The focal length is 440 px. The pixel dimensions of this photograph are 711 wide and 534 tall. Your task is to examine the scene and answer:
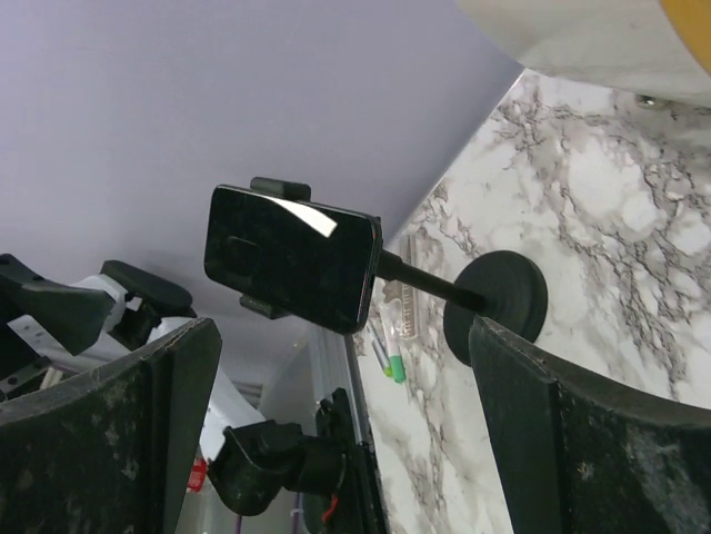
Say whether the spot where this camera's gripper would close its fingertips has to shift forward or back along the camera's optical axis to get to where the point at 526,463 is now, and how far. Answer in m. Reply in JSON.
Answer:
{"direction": "back", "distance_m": 0.049}

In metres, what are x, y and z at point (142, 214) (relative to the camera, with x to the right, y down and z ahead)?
(-0.294, -0.076, 0.589)

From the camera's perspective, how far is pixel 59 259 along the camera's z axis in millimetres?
614

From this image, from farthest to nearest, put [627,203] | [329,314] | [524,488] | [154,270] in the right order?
[154,270] → [627,203] → [329,314] → [524,488]

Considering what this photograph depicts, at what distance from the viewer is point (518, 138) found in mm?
457

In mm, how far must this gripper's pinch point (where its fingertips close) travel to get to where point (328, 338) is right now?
537

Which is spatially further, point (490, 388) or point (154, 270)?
point (154, 270)

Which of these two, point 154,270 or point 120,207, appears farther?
point 154,270

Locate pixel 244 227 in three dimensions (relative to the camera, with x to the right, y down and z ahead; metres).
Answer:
(-0.076, -0.029, 0.292)

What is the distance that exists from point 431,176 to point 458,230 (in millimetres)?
151

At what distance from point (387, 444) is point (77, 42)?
541 millimetres

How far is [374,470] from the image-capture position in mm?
483

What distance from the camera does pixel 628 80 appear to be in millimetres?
233

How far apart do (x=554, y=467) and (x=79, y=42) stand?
1.880 feet

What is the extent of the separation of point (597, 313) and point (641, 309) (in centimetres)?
3.1

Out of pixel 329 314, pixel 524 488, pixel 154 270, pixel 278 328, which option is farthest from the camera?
pixel 278 328

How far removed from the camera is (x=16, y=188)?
0.542m

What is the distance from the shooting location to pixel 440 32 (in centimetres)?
50.2

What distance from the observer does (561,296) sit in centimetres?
34.7

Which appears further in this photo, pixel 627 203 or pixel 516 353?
pixel 627 203

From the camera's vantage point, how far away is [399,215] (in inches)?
25.52

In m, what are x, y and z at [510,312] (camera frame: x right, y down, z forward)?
(0.128, 0.035, 0.367)

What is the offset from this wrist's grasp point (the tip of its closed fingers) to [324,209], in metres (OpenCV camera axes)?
(-0.014, -0.054, 0.103)

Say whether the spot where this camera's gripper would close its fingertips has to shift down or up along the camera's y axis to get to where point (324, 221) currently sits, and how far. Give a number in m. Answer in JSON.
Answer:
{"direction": "up", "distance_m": 0.047}

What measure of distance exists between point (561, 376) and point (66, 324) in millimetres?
362

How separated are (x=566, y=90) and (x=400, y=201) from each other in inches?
10.54

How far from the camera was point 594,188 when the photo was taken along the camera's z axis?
0.354m
